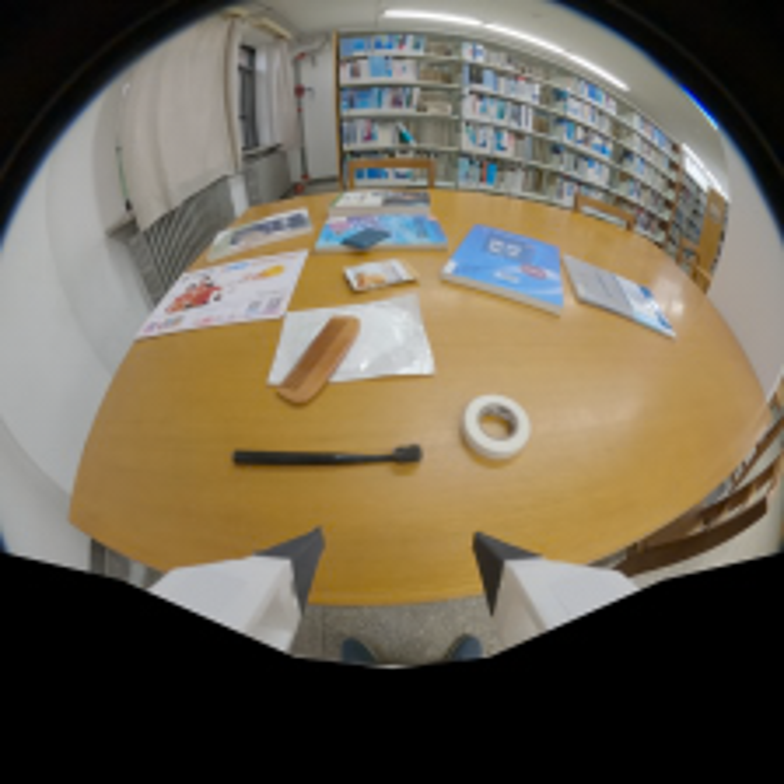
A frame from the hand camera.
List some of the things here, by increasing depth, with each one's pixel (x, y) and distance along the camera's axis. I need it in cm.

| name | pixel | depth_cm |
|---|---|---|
| black toothbrush | [411, 453] | 25.8 |
| white tape roll | [474, 435] | 26.8 |
| brown wooden comb | [320, 358] | 34.0 |
| clear plastic bag | [390, 341] | 36.3 |
| small white packet | [379, 274] | 45.0 |
| blue book | [495, 260] | 48.9 |
| blue book | [400, 229] | 57.2 |
| wooden chair | [355, 166] | 105.5 |
| radiator | [187, 232] | 132.2 |

